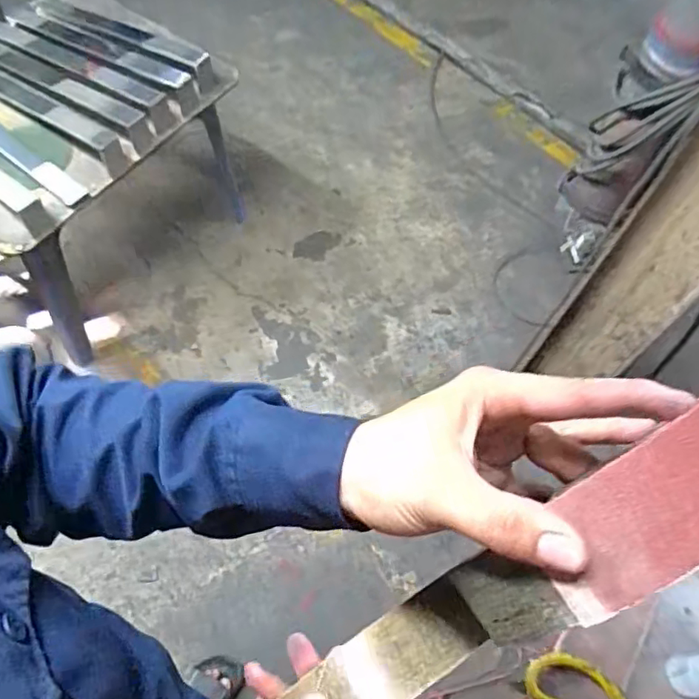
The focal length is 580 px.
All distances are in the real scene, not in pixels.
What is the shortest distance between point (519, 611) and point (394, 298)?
172.5 cm

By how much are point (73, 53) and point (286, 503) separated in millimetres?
1529

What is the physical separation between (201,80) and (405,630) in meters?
1.458

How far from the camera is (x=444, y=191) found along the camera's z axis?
87.23 inches

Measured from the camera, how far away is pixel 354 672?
30.6cm

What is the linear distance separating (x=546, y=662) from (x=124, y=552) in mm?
1148

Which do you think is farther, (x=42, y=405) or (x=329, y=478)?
(x=42, y=405)

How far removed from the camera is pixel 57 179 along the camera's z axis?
1282mm

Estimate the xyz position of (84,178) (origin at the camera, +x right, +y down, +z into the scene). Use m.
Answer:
(-0.589, -0.372, 1.283)

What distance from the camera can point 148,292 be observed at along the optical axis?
6.057 ft

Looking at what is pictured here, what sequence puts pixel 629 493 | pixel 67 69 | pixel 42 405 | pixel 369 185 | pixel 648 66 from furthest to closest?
pixel 369 185 → pixel 67 69 → pixel 648 66 → pixel 42 405 → pixel 629 493

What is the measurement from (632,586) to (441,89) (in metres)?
2.815

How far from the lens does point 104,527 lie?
336 mm

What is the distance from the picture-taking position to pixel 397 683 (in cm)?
30.1

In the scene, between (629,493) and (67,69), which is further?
(67,69)

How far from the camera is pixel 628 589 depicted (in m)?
0.202

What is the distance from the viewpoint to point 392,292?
193.7cm

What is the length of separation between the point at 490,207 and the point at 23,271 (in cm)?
159.3

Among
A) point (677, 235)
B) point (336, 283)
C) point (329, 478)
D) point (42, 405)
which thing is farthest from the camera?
point (336, 283)

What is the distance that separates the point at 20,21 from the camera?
4.959ft

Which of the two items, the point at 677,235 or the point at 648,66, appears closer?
the point at 648,66

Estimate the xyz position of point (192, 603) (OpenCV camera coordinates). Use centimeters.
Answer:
(-38.5, 62.3, 134.9)

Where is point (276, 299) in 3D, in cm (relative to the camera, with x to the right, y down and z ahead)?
(-23.9, -15.1, 186.2)
